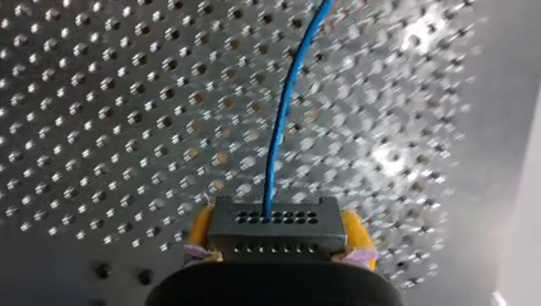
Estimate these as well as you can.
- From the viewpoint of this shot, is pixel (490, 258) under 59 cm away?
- yes
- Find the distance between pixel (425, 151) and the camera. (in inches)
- 10.7 in
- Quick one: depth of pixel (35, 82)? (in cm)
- 26.2 cm
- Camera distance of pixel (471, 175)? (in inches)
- 10.8 in
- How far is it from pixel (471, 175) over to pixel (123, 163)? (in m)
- 0.246 m
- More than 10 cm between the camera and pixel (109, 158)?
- yes
